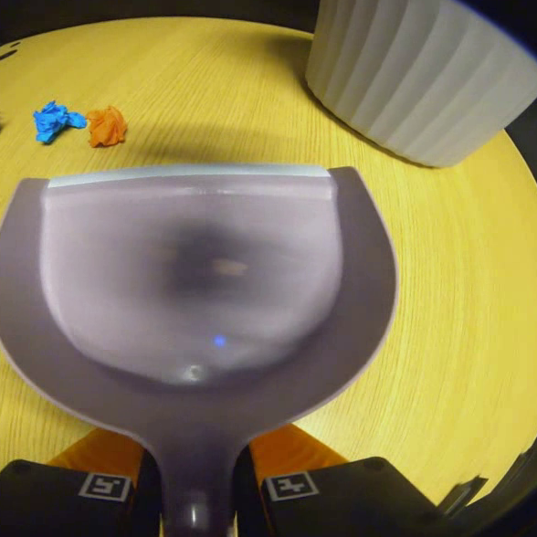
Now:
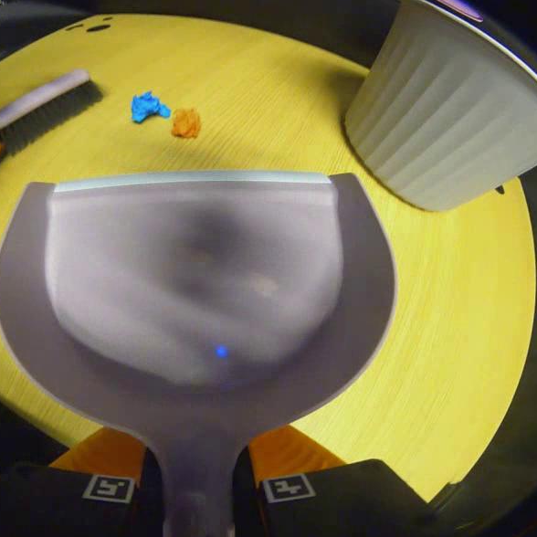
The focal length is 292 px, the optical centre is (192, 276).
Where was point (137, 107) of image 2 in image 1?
[41, 123]
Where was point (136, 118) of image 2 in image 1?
[43, 137]
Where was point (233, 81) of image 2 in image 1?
[156, 67]
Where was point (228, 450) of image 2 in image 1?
on the gripper
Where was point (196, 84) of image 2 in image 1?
[113, 80]
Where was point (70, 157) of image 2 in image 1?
out of view
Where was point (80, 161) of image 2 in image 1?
out of view
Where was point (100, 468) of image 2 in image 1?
on the gripper
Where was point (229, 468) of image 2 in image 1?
on the gripper
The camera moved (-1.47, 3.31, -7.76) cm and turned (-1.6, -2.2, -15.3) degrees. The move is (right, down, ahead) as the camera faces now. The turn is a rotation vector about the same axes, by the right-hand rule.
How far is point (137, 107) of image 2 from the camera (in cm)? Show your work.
Same point in image 1: (41, 123)
Lens distortion: too large to triangulate
Estimated depth ≈ 26.9 cm
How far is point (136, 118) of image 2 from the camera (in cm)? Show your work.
Same point in image 1: (43, 137)
Lens distortion: too large to triangulate
Estimated depth ≈ 27.1 cm
